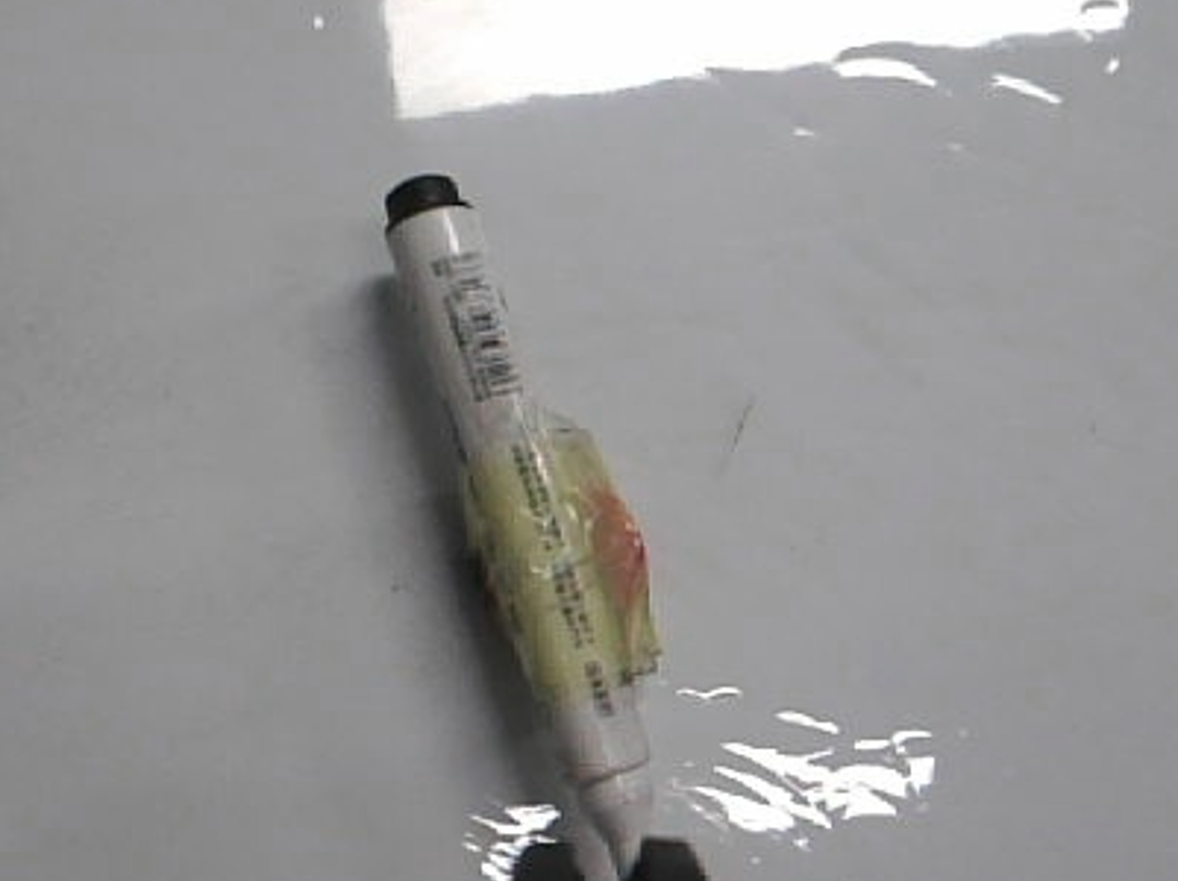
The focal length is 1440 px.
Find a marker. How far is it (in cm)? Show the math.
Pixel: (547, 518)
Opposite edges: (411, 179), (651, 779)
Apparent size = √((651 - 411)² + (779 - 179)²) = 646 px
Real size ≈ 10.9 cm
Distance = focal length × real size / apparent size = 1440 × 10.9 / 646 = 24.3 cm
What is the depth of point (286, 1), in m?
0.269
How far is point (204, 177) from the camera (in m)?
0.262
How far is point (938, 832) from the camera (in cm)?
26.8
